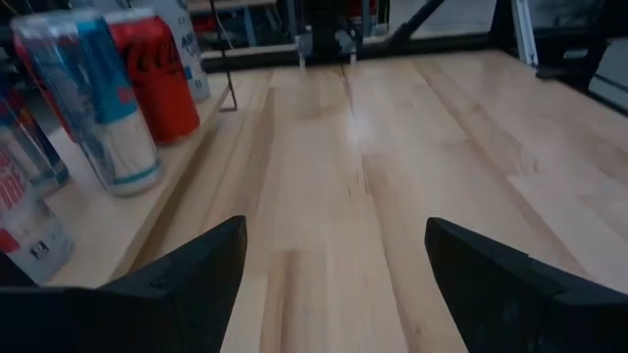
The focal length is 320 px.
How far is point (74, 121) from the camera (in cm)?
22.9
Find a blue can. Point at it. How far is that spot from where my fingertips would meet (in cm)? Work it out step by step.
Where the fingertips would meet: at (345, 235), depth ≈ 11.0 cm
Blue can: at (66, 38), depth ≈ 20.0 cm
Ahead = object depth - fingertip depth = 20.0 - 11.0 = 9.0 cm
Right of the fingertips ≈ -16.9 cm
Down from the fingertips ≈ -10.9 cm
Straight-line distance = √(ahead² + right² + down²) = √(9.0² + (-16.9)² + (-10.9)²) = 22.0 cm
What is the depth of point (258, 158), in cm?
38.6
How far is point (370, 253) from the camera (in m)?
0.256
